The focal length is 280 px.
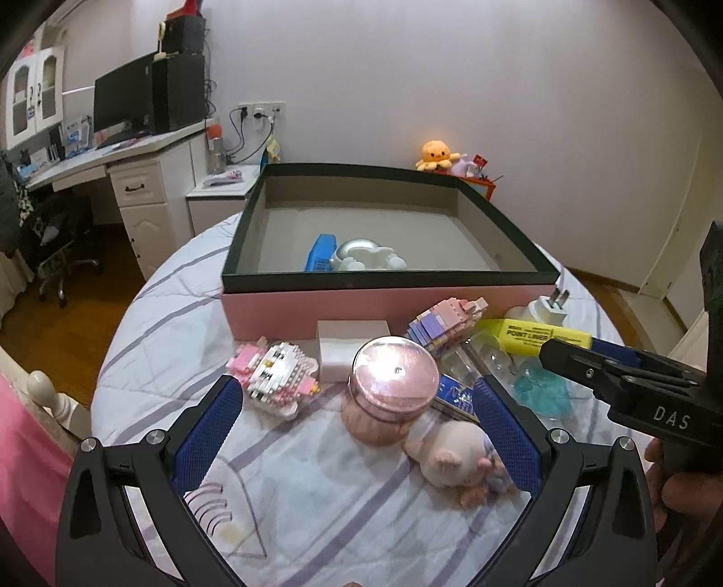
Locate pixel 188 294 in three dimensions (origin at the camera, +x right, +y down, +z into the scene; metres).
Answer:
(-0.145, -0.003, 0.213)

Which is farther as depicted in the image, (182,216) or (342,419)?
(182,216)

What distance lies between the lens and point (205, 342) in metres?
0.18

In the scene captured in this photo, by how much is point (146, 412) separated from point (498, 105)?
5.344 ft

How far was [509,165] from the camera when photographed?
1246 millimetres

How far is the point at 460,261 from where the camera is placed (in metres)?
0.29

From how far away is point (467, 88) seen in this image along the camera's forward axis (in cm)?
99.1

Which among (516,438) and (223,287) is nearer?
(516,438)

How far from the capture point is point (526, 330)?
176 millimetres

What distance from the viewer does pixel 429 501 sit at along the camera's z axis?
0.12m

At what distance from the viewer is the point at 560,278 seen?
30.2cm

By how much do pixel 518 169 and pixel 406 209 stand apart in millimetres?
1359

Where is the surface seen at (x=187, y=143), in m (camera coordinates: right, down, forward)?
(-0.719, -0.664, 0.906)

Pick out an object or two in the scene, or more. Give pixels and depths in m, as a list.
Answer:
- striped bedsheet (316,510): 0.111 m
- pig toy (452,456): 0.114 m

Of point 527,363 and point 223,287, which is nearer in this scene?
point 223,287

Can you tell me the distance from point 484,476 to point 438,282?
0.417ft

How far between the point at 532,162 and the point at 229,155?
1.67 meters

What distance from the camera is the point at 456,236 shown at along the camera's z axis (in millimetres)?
335
